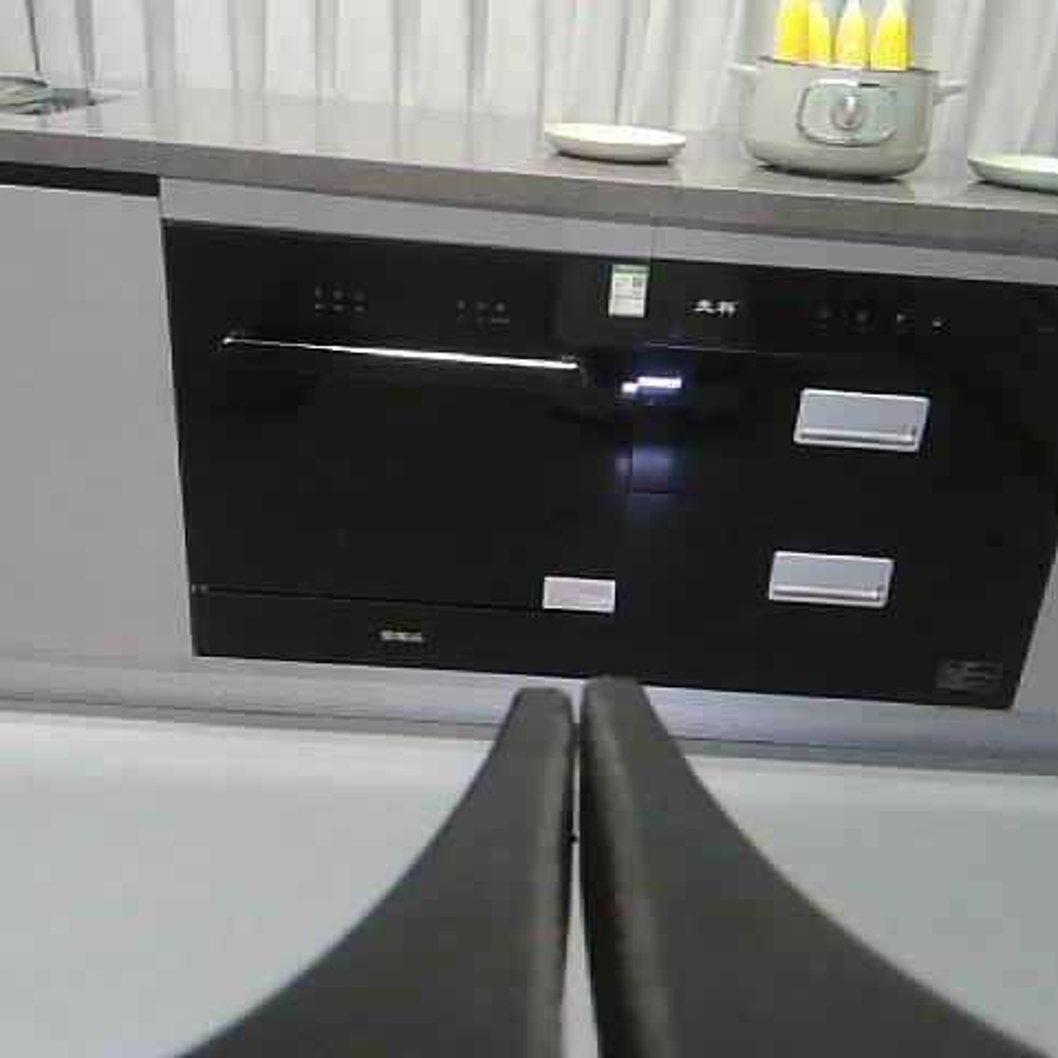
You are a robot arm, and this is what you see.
Measure the pot located at column 814, row 115 for me, longest side.

0.24 m

What is the depth value of the pot located at column 814, row 115?

1.36 m

Could you tell me how far apart the pot located at column 814, row 115 and the cream plate located at column 600, row 137 really are?

0.30 m

